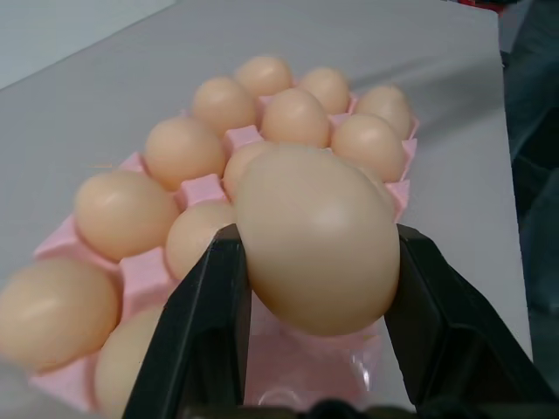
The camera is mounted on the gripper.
which is deeper the spot at pixel column 19, row 290 or the spot at pixel column 149, row 31

the spot at pixel column 149, row 31

which is deeper the spot at pixel column 130, row 342 or the spot at pixel column 198, row 225

the spot at pixel column 198, row 225

which is deeper the spot at pixel column 307, row 348 or the spot at pixel column 391, row 108

the spot at pixel column 391, row 108

What is the Euclidean distance between the spot at pixel column 130, row 342 and the spot at pixel column 19, row 290?

about 4.2 cm

How far is the spot at pixel column 506, row 266 to the spot at pixel column 307, row 348?

about 12.8 cm

